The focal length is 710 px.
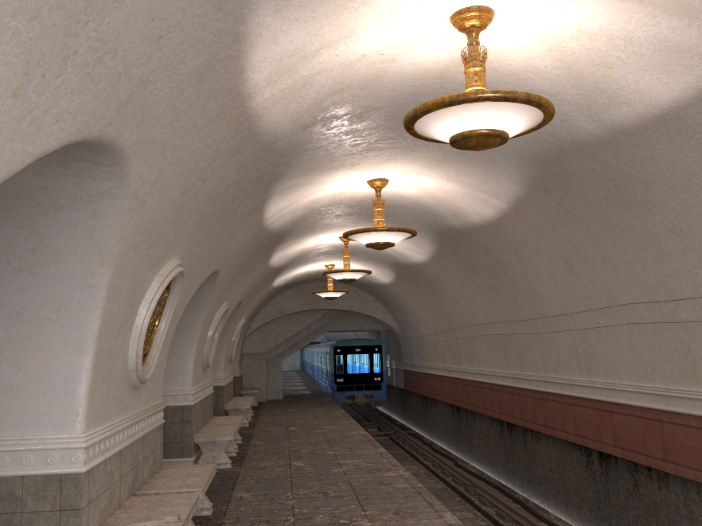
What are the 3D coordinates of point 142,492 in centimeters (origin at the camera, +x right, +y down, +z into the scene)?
(-192, 211, 653)

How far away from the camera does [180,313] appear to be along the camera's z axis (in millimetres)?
8334

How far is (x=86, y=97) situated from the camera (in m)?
3.05

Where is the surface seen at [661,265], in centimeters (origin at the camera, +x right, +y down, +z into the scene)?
(318, 2, 725)

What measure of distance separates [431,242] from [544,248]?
366cm

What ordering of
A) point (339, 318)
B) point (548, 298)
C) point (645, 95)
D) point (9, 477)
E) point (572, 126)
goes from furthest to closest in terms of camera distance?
point (339, 318), point (548, 298), point (572, 126), point (645, 95), point (9, 477)

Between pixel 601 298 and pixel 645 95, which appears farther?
pixel 601 298

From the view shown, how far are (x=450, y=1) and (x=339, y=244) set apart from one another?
10.9 meters

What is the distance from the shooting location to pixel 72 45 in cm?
268

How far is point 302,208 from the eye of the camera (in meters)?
10.3

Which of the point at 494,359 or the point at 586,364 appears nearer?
the point at 586,364

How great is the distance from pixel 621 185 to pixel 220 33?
4.62 m

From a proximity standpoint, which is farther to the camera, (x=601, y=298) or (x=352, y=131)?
(x=601, y=298)

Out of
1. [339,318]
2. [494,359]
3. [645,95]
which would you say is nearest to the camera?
[645,95]

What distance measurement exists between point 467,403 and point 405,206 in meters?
6.77

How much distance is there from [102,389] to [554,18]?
4.24 meters

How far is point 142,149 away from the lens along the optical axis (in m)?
4.06

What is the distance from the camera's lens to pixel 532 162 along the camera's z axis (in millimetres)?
7598

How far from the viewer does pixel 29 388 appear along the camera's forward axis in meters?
4.89

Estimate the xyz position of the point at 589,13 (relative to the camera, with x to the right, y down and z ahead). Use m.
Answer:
(1.60, -1.67, 4.70)

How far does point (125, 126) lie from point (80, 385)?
214cm

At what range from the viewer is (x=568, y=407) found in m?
10.5

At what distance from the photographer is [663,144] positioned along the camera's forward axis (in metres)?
5.88
